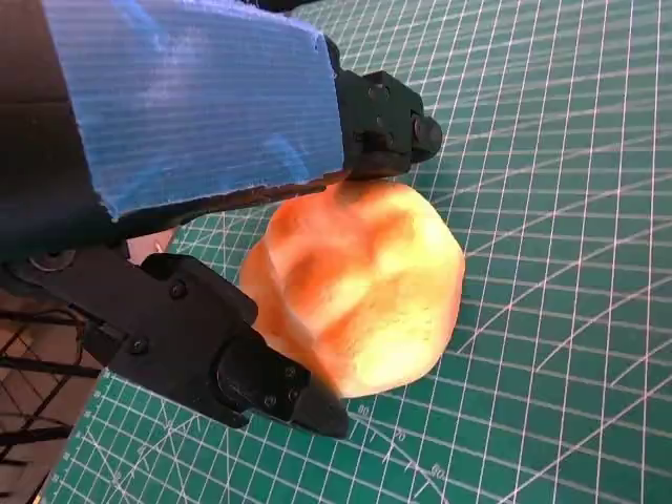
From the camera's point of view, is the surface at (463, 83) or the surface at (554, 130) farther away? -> The surface at (463, 83).
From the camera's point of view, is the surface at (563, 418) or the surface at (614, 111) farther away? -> The surface at (614, 111).
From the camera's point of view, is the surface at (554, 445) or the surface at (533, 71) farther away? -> The surface at (533, 71).
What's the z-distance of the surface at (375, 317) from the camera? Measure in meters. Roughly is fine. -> 0.11 m.
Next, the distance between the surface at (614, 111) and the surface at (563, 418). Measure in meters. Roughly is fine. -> 0.12 m.
